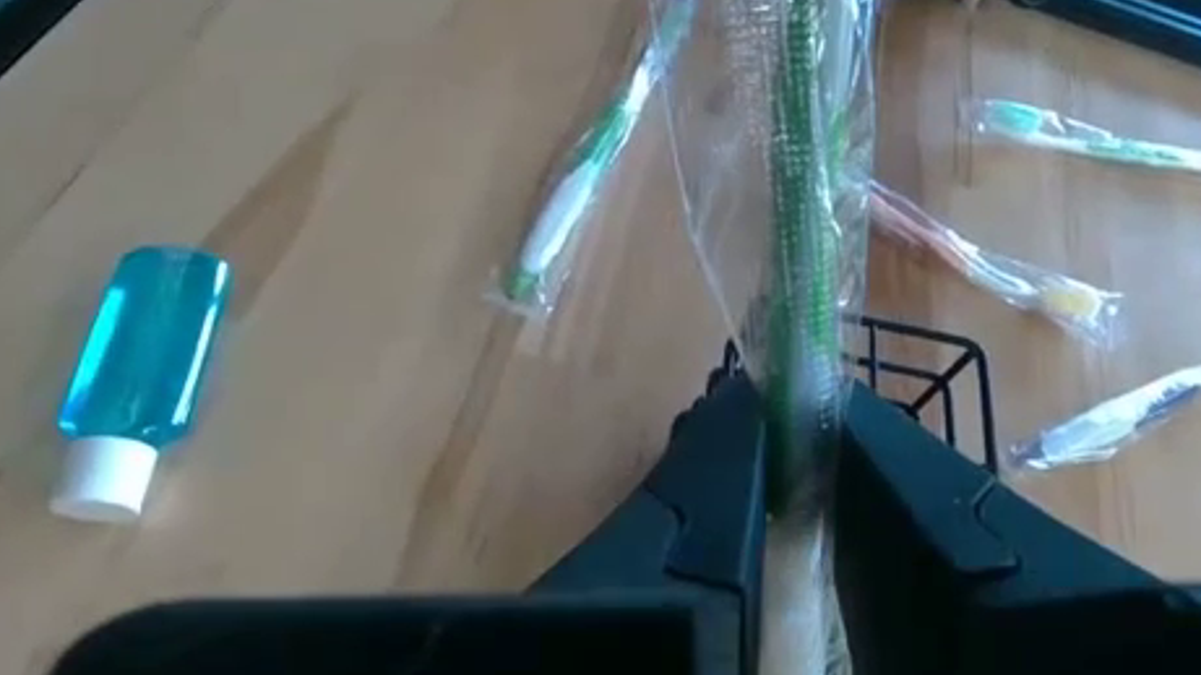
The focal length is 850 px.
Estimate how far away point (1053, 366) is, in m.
0.384
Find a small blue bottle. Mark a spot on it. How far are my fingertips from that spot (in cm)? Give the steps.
Where the fingertips would meet: at (802, 410), depth ≈ 10.9 cm
Small blue bottle: at (134, 392), depth ≈ 26.3 cm
Forward = object depth - fingertip depth = 26.3 - 10.9 = 15.4 cm
Right of the fingertips ≈ -19.4 cm
Down from the fingertips ≈ 2.1 cm
Distance = √(forward² + right² + down²) = √(15.4² + (-19.4)² + 2.1²) = 24.9 cm
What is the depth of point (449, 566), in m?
0.276
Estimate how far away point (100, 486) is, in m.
0.246
